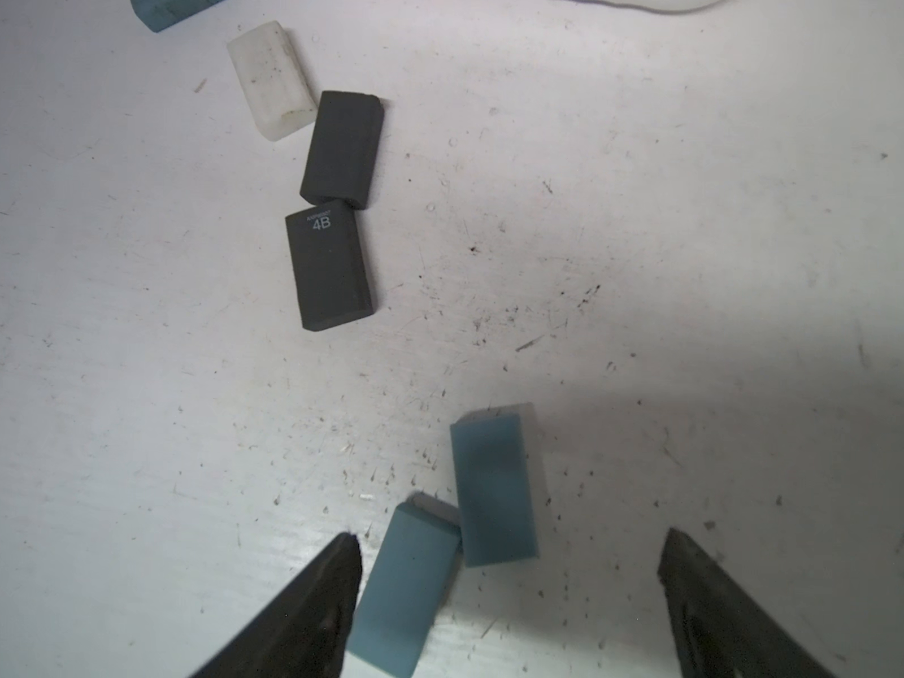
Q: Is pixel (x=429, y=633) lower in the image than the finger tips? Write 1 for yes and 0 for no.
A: 1
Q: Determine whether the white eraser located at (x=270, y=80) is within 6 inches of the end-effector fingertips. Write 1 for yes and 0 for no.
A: 0
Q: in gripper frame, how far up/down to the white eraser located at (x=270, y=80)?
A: 4.2 inches up
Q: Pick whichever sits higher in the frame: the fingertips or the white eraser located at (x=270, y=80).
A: the white eraser located at (x=270, y=80)
